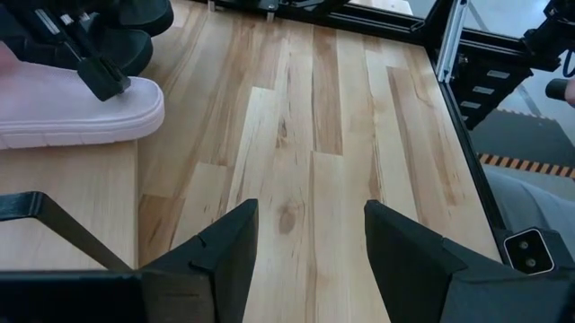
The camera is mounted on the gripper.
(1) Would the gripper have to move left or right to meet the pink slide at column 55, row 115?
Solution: Left
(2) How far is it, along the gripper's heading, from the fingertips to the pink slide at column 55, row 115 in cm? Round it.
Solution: 15 centimeters
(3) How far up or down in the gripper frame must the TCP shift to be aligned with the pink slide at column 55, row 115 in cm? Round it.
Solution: 1 centimeter up
